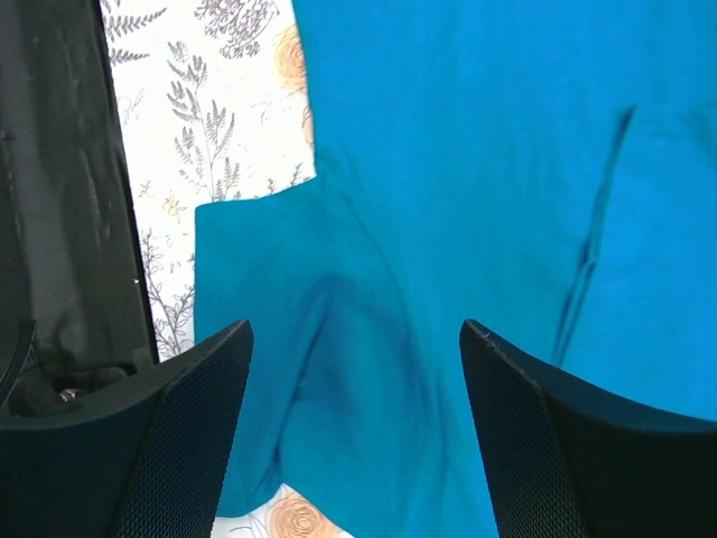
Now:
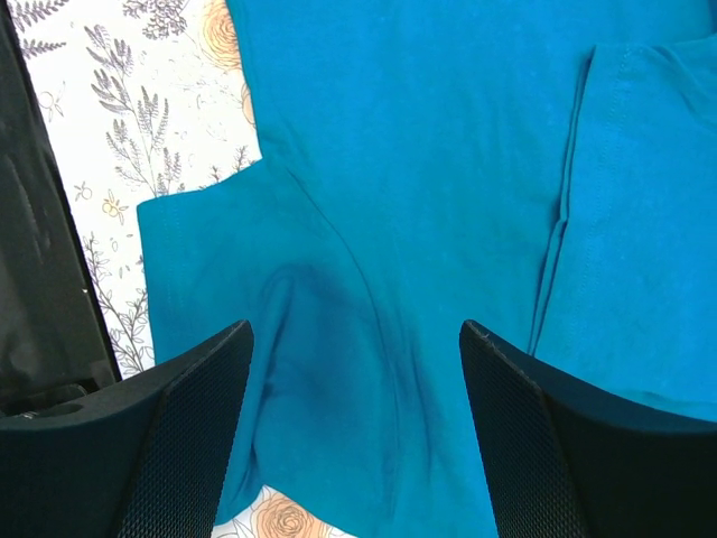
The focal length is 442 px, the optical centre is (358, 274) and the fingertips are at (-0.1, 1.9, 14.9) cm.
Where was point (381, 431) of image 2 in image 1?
[400, 442]
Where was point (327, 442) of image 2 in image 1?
[348, 448]
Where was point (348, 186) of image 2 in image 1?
[393, 210]
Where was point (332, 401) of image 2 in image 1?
[356, 409]
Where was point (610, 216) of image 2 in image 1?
[635, 261]
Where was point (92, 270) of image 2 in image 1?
[146, 263]
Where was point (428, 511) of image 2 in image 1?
[437, 525]
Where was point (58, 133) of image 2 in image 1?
[132, 134]
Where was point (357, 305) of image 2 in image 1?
[390, 320]
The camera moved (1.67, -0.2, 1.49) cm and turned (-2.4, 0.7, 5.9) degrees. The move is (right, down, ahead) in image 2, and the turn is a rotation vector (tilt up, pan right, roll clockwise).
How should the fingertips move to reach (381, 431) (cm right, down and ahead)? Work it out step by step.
Match in image 1: (400, 442)
Lens distortion: small
Without the rotation = (400, 442) rotated by (2.4, -0.7, -5.9) degrees = (410, 416)
Shift in x = 410 - 381 = 29 px
Pixels from centre = 410 - 358 = 52 px
Depth = (focal length * move right - pixels from centre * move ahead) / shift = (442 * 1.67 - 52 * 1.49) / 29 = (738.14 - 77.48) / 29 = 660.66 / 29 = 22.8 cm
Right of the camera = (x - centre x) * depth / focal length = (381 - 358) * 22.8 / 442 = 1.2 cm
Down from the camera = (y - centre y) * depth / focal length = (431 - 274) * 22.8 / 442 = 8.1 cm
From the fingertips = (right, down, depth) - fingertips = (1.2, 8.1, 22.8) - (-0.1, 1.9, 14.9) = (1.3, 6.2, 7.9) cm
Between the fingers? no
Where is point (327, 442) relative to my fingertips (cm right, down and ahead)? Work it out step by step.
Match in image 1: (348, 448)
Lens distortion: small
Without the rotation = (348, 448) rotated by (2.4, -0.7, -5.9) degrees = (360, 427)
Shift in x = 360 - 327 = 33 px
Pixels from centre = 360 - 358 = 2 px
Depth = (focal length * move right - pixels from centre * move ahead) / shift = (442 * 1.67 - 2 * 1.49) / 33 = (738.14 - 2.98) / 33 = 735.16 / 33 = 22.3 cm
Right of the camera = (x - centre x) * depth / focal length = (327 - 358) * 22.3 / 442 = -1.6 cm
Down from the camera = (y - centre y) * depth / focal length = (442 - 274) * 22.3 / 442 = 8.5 cm
From the fingertips = (right, down, depth) - fingertips = (-1.6, 8.5, 22.3) - (-0.1, 1.9, 14.9) = (-1.5, 6.6, 7.4) cm
Between the fingers? no
